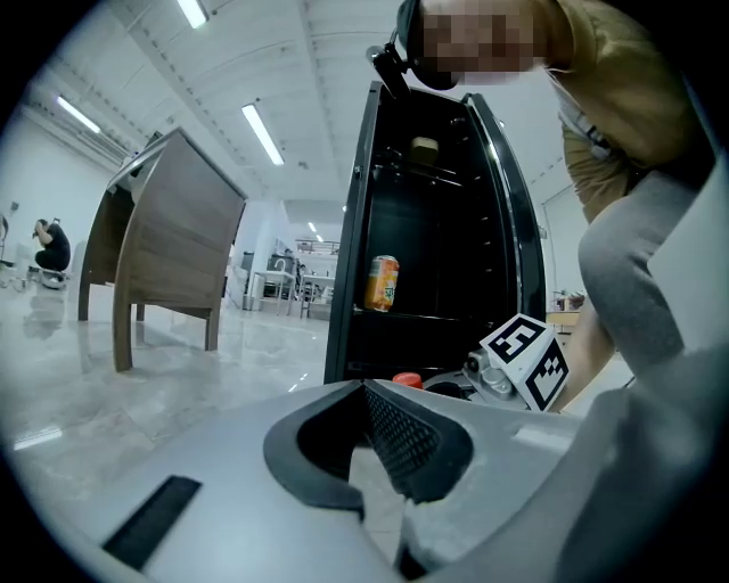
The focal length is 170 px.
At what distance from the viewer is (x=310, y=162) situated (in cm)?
283.2

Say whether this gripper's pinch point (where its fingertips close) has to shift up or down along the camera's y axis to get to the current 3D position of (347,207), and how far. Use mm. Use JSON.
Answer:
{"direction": "up", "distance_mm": 223}

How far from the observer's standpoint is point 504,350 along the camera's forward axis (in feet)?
0.501

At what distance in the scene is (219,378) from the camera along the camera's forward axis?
17.07 inches

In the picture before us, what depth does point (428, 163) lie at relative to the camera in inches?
23.33

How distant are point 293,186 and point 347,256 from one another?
4442 millimetres

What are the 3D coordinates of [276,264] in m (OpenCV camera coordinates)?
(-1.980, -0.623, 3.573)

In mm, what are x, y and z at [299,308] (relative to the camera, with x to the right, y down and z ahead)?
(-1409, 335, 3542)

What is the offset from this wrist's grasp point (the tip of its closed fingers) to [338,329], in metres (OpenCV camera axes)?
(-0.053, 0.012, 0.185)

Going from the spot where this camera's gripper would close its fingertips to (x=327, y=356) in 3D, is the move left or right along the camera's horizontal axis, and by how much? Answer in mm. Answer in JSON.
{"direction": "left", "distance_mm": 74}

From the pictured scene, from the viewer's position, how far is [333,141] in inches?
92.53

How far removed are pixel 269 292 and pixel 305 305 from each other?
987 mm

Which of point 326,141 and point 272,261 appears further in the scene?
point 272,261

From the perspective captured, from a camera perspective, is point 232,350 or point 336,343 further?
point 232,350

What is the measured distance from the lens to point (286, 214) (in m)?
4.532

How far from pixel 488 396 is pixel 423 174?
1.536 ft

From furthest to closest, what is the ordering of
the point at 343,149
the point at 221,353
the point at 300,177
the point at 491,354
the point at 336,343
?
the point at 300,177, the point at 343,149, the point at 221,353, the point at 336,343, the point at 491,354

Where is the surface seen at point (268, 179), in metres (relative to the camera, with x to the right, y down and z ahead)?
(-2.269, -2.672, 3.299)

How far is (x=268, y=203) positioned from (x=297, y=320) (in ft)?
10.055

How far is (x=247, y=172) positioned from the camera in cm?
286.9

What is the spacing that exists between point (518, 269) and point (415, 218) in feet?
1.388

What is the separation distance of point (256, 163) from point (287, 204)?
1.686 meters

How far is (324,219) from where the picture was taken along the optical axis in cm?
445.1

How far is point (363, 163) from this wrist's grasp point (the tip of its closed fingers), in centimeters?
40.3

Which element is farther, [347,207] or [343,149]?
[343,149]

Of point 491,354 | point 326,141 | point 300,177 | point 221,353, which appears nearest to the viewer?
point 491,354

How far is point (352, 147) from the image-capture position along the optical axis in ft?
8.135
